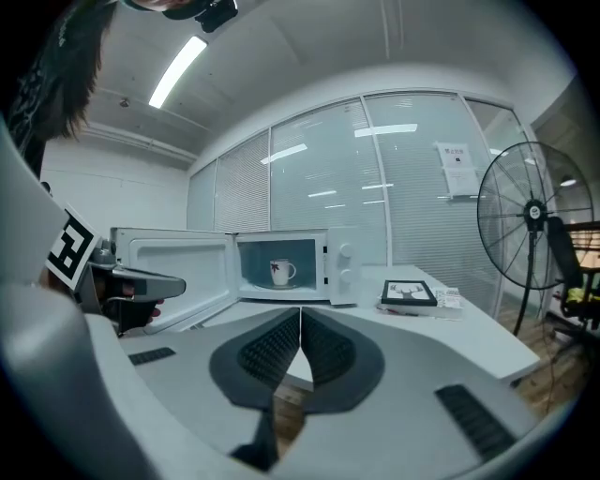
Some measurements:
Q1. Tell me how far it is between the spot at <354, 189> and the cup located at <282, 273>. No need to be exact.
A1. It's about 92 cm.

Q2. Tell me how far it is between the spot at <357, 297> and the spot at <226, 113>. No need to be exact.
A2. It's about 330 cm.

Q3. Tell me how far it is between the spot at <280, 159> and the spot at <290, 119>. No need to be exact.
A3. It's about 54 cm.

